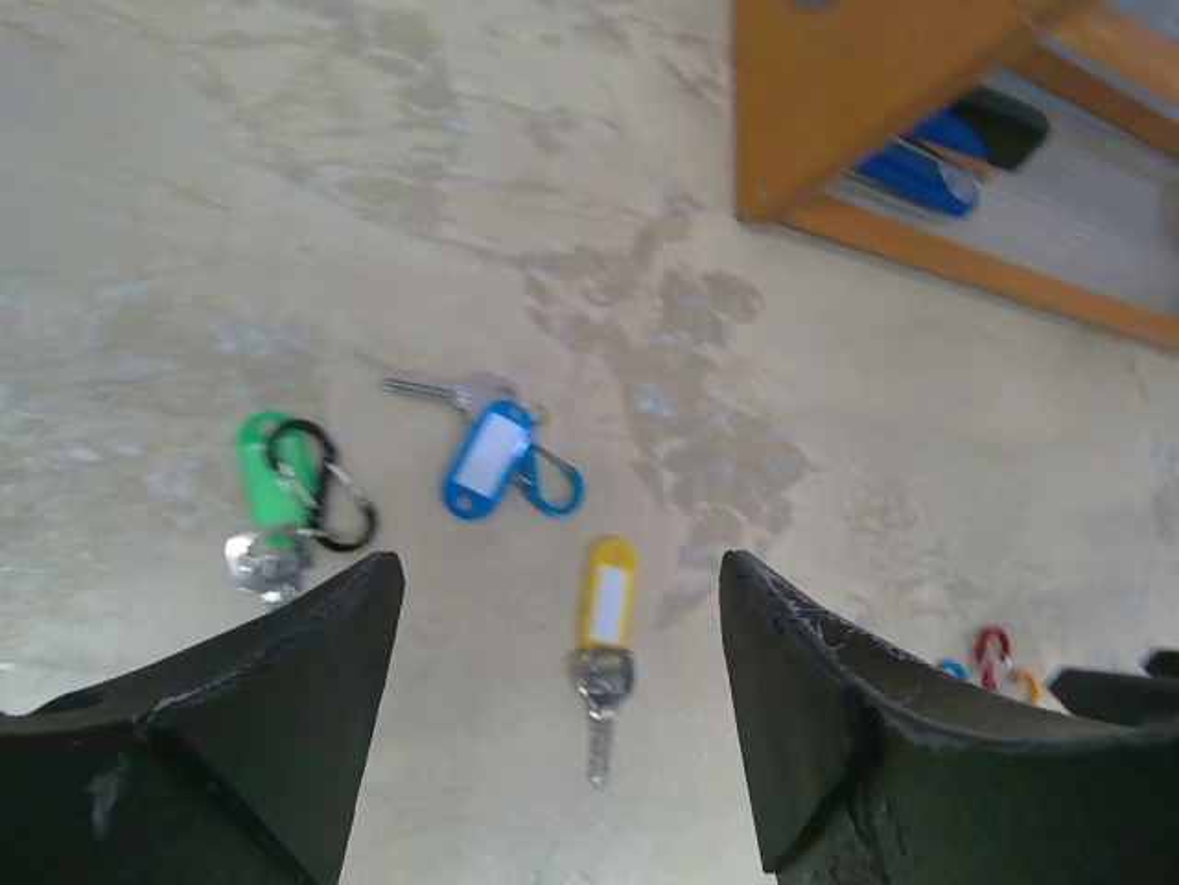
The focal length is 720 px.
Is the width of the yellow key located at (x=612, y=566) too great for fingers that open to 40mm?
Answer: no
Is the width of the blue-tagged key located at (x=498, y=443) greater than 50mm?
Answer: no
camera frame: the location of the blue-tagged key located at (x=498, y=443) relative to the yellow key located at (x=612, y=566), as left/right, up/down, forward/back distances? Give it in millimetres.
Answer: left: 44mm, then up: 51mm, then back: 21mm
